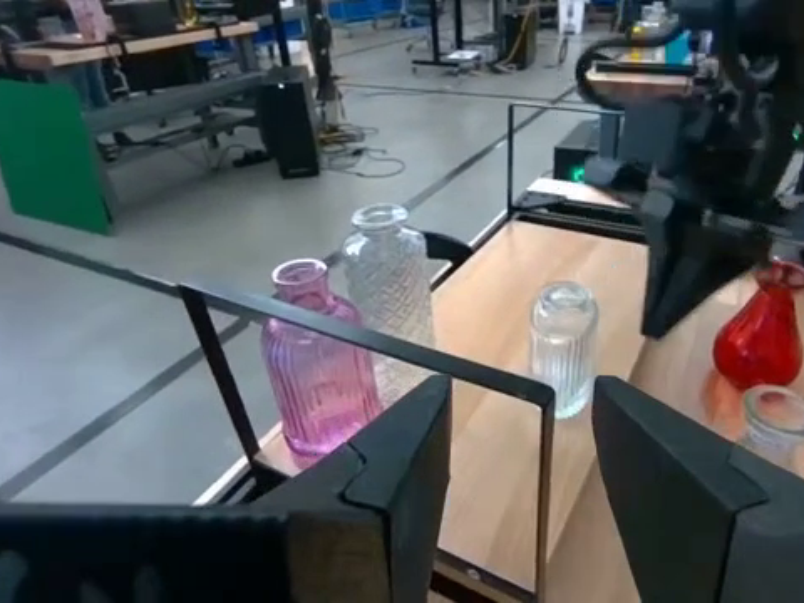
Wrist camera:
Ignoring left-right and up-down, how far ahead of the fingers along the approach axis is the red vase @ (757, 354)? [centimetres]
29.9 centimetres

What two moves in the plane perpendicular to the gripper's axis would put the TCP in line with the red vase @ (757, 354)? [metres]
0.211 metres to the right, 0.129 metres down

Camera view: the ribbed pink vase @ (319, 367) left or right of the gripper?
Left

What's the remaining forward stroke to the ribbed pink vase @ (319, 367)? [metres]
0.176 metres

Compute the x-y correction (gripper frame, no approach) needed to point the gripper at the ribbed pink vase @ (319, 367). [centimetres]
10.1 centimetres to the left, 8.0 centimetres down

